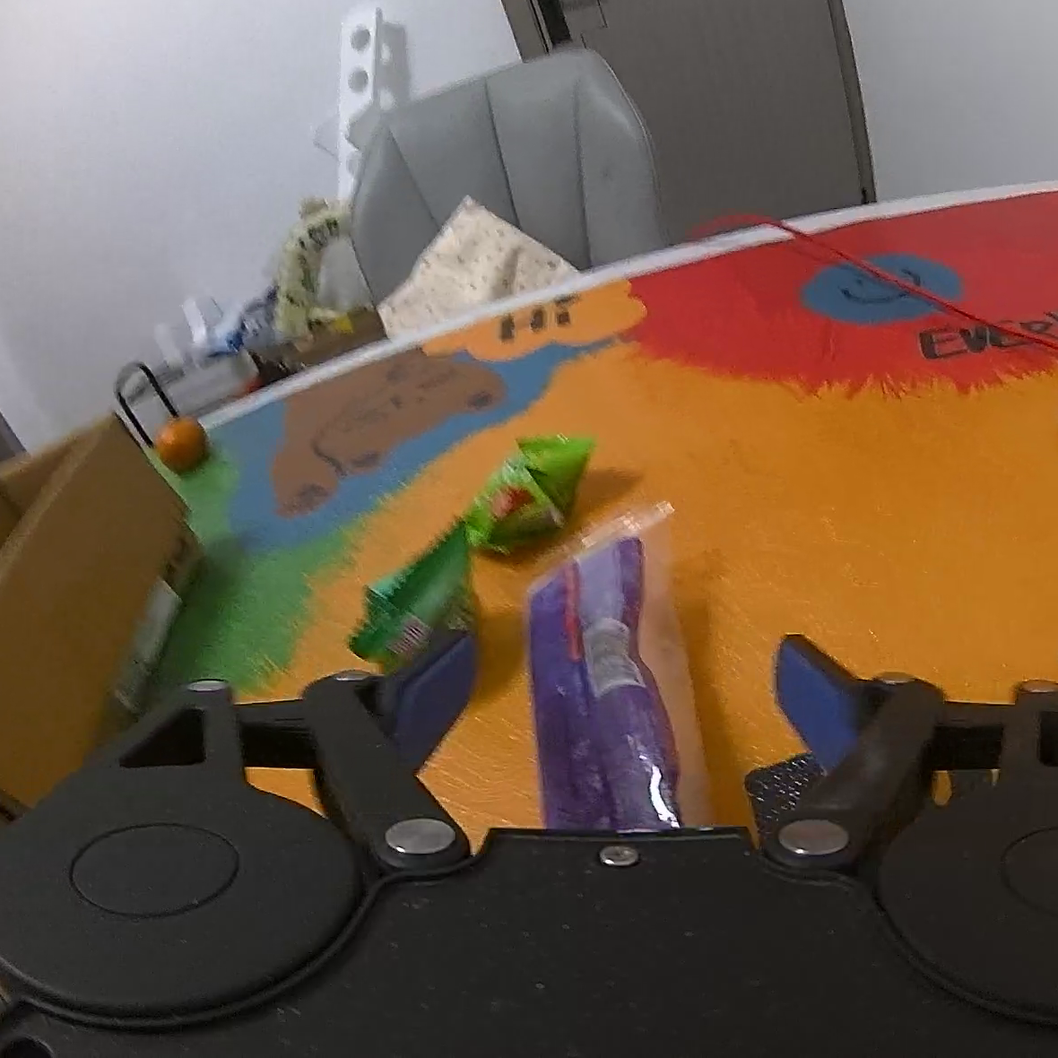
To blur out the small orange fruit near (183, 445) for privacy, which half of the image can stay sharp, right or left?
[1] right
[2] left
1

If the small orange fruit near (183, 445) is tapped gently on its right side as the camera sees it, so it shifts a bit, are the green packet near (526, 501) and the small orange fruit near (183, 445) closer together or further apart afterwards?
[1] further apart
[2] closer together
1

